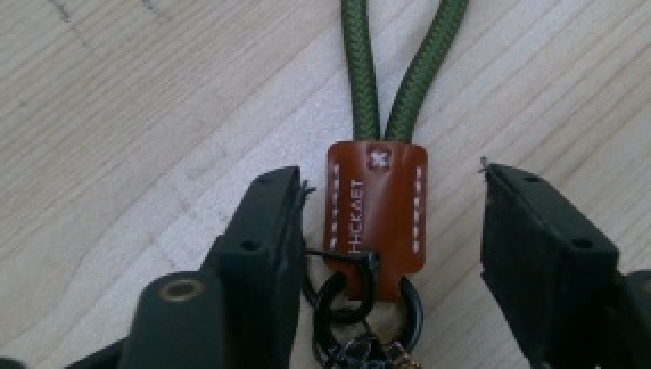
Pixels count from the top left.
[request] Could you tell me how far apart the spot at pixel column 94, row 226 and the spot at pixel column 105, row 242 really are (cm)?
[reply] 0.5
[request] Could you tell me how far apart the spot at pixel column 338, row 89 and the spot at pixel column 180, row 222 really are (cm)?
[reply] 5.5
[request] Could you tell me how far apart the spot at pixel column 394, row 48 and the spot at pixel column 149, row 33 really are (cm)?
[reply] 6.8
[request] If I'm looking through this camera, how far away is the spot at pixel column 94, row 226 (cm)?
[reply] 13.3
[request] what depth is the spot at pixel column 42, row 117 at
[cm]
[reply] 13.6
